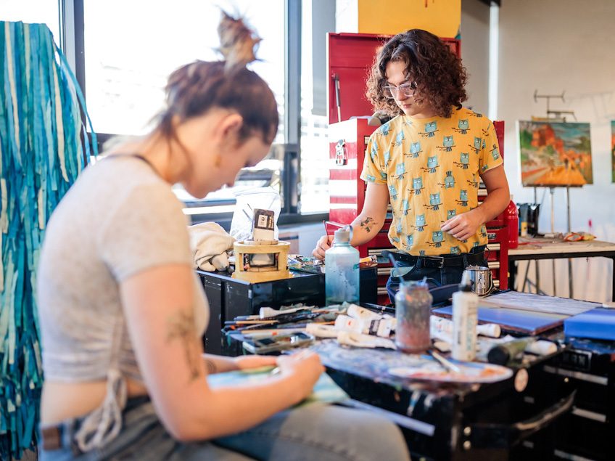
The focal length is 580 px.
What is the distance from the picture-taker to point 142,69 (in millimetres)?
3057

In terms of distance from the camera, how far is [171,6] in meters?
3.20

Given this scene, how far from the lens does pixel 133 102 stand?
299cm

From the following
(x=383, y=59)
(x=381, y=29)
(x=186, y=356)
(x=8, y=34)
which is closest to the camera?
(x=186, y=356)

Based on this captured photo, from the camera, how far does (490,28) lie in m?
5.23

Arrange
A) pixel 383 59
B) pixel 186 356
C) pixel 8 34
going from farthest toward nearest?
pixel 383 59 → pixel 8 34 → pixel 186 356

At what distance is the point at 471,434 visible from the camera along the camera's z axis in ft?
3.39

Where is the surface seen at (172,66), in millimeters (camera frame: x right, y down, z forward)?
(-749, -908, 3227)

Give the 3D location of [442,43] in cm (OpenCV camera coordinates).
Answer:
(48, -67, 208)

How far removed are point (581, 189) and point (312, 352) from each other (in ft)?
14.2

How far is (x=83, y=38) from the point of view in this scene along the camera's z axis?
9.01 ft

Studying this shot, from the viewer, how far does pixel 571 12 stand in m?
4.86

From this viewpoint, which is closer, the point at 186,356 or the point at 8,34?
the point at 186,356

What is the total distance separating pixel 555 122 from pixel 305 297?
3.25 metres

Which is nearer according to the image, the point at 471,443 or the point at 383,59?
the point at 471,443

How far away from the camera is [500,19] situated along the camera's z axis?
5.20 metres

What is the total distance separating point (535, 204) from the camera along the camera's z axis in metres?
4.09

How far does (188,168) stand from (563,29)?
486 centimetres

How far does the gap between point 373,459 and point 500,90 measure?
485cm

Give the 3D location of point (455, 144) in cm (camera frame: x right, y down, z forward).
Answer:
(51, -30, 202)

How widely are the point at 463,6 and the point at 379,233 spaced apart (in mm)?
2948

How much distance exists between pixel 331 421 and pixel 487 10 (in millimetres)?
5050
